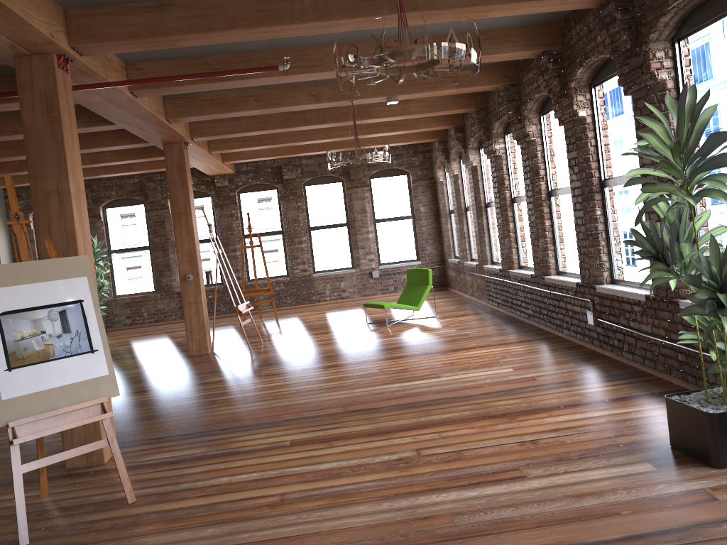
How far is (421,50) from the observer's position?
3095 millimetres

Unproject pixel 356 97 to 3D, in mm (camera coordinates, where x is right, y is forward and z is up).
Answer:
(-83, 7728, 1793)

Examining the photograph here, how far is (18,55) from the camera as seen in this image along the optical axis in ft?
15.1

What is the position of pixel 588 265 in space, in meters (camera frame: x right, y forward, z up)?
(2.32, 6.49, -0.23)

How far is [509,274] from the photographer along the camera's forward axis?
9.29m

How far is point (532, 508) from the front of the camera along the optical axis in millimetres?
3212

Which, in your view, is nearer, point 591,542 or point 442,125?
point 591,542

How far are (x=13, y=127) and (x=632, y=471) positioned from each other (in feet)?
24.2

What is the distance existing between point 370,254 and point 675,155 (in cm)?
1087

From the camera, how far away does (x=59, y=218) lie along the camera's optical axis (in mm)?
4657

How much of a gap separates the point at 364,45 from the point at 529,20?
3674 millimetres

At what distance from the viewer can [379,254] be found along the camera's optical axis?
14.3 m

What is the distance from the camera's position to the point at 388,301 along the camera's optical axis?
13.1 meters

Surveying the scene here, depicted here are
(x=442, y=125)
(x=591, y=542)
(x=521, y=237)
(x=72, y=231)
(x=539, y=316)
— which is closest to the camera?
(x=591, y=542)

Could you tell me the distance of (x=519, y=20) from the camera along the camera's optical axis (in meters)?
6.20

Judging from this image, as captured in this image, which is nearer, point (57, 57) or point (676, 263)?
point (676, 263)

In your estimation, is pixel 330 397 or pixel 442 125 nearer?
pixel 330 397

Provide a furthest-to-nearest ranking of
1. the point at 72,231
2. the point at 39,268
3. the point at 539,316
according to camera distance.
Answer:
the point at 539,316 → the point at 72,231 → the point at 39,268

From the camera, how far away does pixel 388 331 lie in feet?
30.5

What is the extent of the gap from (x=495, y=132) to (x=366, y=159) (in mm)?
2655

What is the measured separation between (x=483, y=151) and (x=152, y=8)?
20.0 feet

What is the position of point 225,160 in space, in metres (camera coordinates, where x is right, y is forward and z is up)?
(-2.63, 11.96, 1.59)

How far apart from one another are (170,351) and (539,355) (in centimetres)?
583
